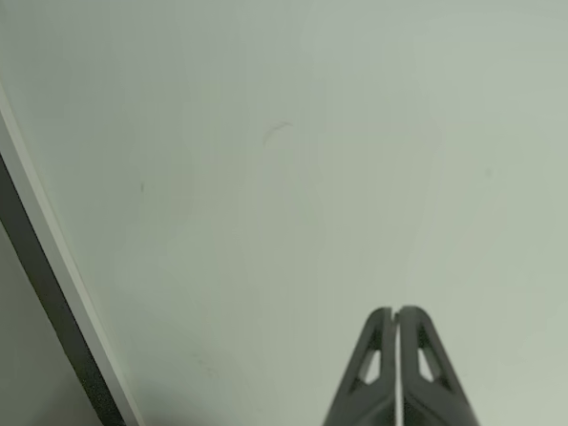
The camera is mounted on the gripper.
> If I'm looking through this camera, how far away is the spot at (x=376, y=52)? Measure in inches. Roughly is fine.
20 inches
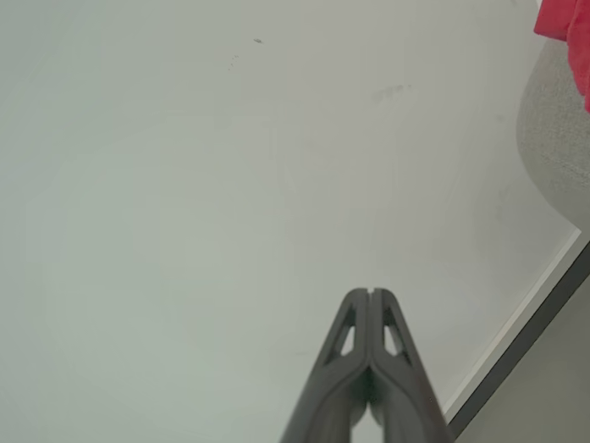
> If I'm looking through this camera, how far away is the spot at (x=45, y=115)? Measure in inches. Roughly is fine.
23 inches
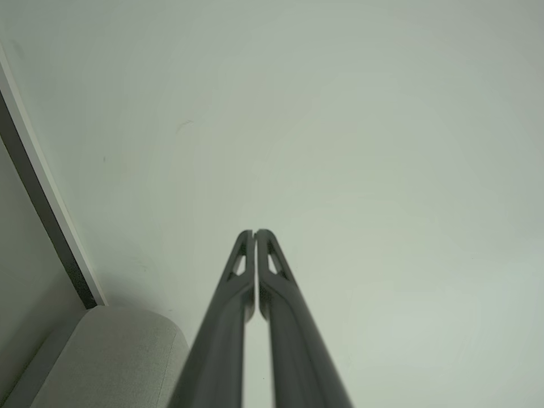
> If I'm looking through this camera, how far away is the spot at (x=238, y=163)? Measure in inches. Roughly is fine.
22 inches
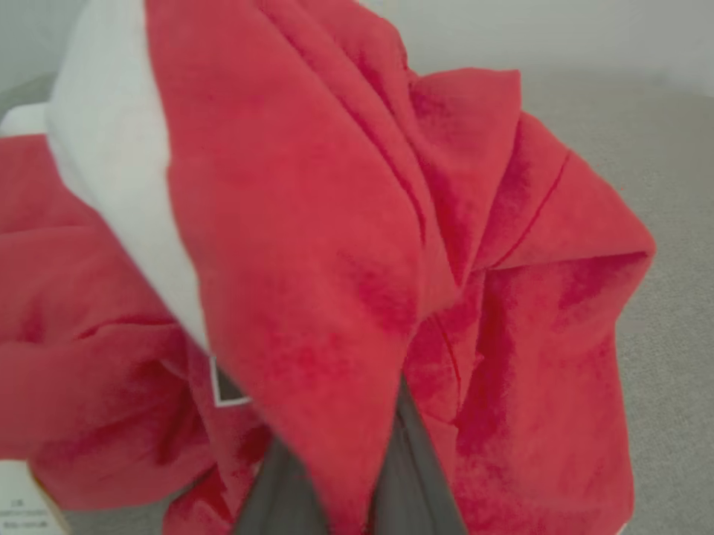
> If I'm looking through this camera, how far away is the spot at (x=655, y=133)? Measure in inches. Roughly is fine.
12 inches
